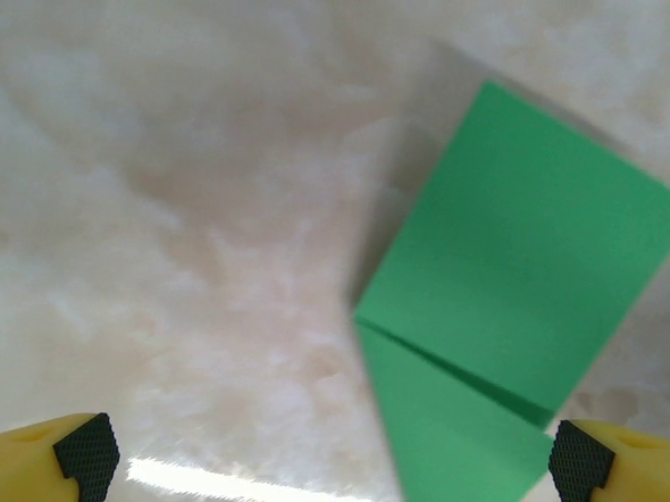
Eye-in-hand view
How far do I need to slide sideways to line up with the paper seen at <519, 274>?
right 6.9 centimetres
Would the gripper still be short of the paper seen at <519, 274> after advancing 20 centimetres in the direction it points? (Y/N)
N
